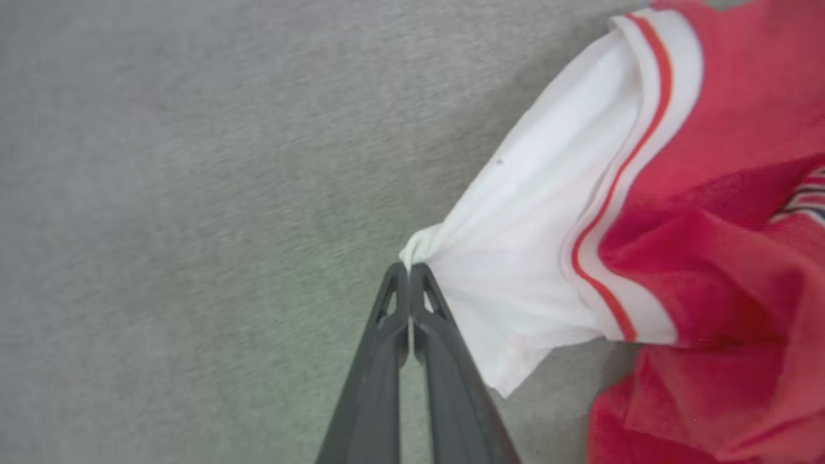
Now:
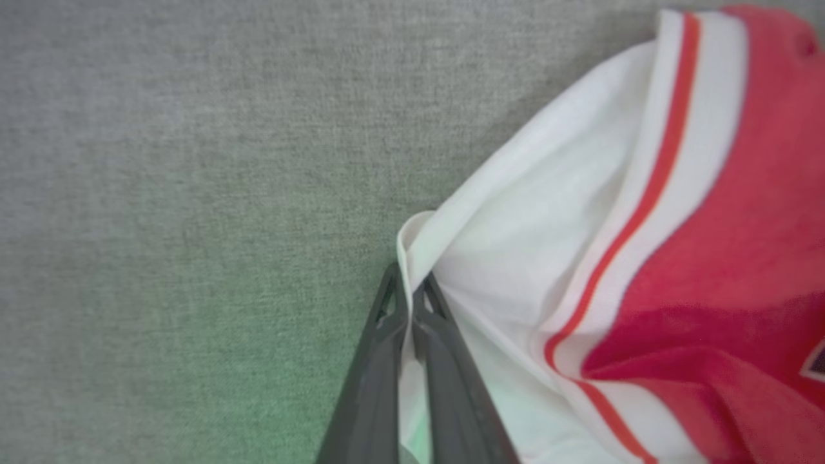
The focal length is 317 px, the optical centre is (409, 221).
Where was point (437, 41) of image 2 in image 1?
[241, 219]
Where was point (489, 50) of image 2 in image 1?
[274, 215]
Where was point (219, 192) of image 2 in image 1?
[140, 345]
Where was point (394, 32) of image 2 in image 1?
[215, 221]
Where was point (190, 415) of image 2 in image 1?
out of view
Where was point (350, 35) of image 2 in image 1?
[191, 231]
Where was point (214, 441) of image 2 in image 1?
out of view
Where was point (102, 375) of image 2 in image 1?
out of view
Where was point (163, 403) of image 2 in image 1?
out of view
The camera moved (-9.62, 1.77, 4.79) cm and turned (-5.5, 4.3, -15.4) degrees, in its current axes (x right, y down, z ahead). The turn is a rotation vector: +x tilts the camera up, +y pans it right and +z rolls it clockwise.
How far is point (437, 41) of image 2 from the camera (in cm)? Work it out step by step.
Same point in image 1: (241, 219)
Lens distortion: small
With the camera's turn undone = (241, 219) rotated by (5.5, -4.3, 15.4) degrees = (218, 138)
Disparity in x = 218 - 437 = -219 px
Pixels from centre = 218 - 409 = -191 px
Depth = (focal length × move right - pixels from centre × move ahead) / disparity = (317 × (-9.62) - (-191) × 4.79) / (-219) = (-3049.54 - (-914.89)) / (-219) = -2134.65 / (-219) = 9.7 cm
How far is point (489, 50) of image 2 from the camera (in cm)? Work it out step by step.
Same point in image 1: (274, 215)
Lens distortion: small
With the camera's turn undone = (274, 215) rotated by (5.5, -4.3, 15.4) degrees = (254, 143)
Disparity in x = 254 - 489 = -235 px
Pixels from centre = 254 - 409 = -155 px
Depth = (focal length × move right - pixels from centre × move ahead) / disparity = (317 × (-9.62) - (-155) × 4.79) / (-235) = (-3049.54 - (-742.45)) / (-235) = -2307.09 / (-235) = 9.8 cm
